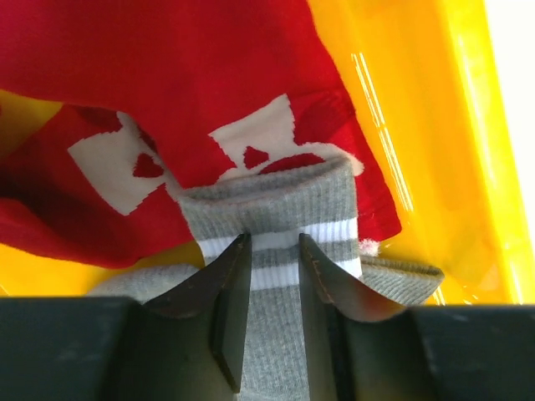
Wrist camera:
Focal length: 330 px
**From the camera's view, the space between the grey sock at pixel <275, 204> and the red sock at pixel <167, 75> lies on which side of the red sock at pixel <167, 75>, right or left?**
right

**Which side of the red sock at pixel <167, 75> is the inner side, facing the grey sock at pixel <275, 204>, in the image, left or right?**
right

